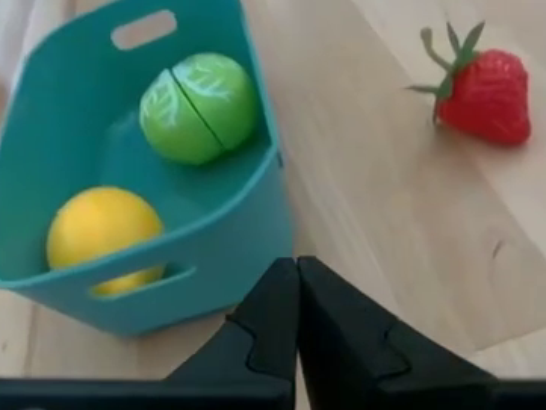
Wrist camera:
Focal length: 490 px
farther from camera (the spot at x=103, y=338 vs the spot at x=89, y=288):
the spot at x=103, y=338
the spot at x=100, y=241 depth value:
0.16 metres
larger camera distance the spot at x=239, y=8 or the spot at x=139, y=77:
the spot at x=139, y=77
